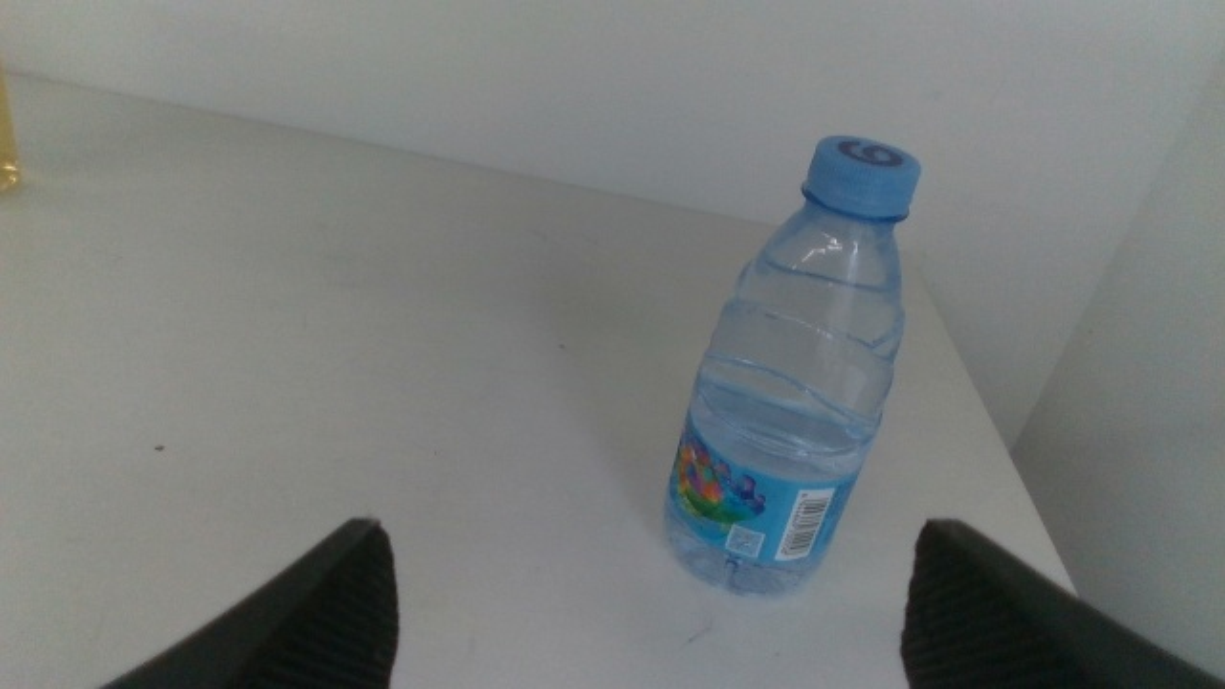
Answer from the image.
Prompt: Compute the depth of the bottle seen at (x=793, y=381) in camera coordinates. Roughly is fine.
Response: Looks like 27 cm.

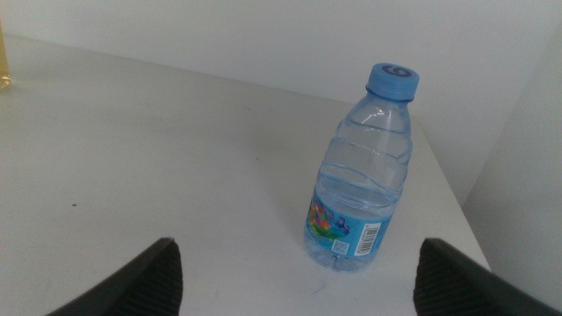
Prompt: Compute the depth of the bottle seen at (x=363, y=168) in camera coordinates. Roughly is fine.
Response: Looks like 27 cm.

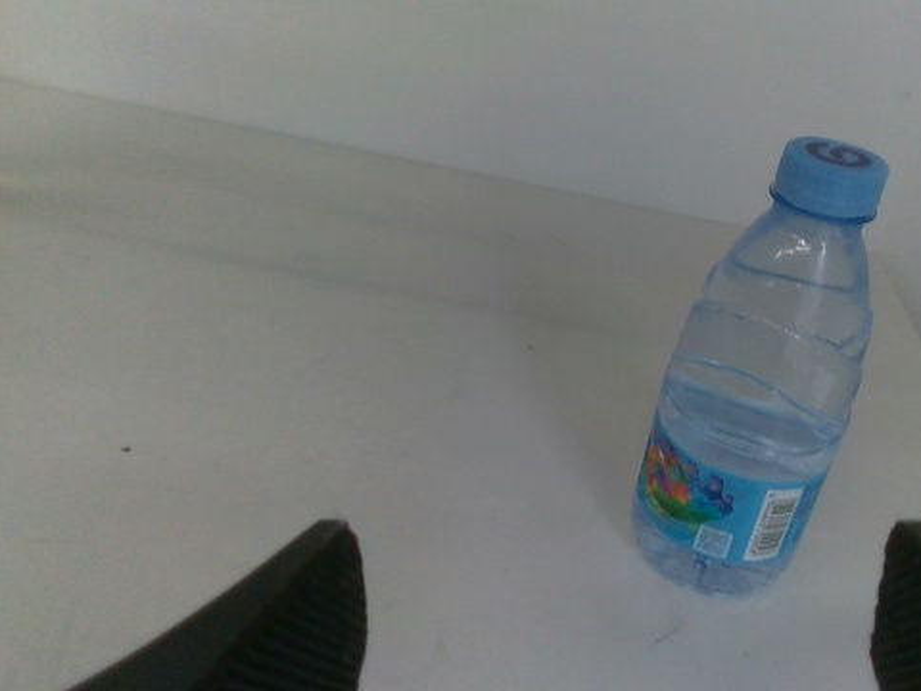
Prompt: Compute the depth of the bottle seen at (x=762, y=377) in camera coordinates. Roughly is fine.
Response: Looks like 27 cm.

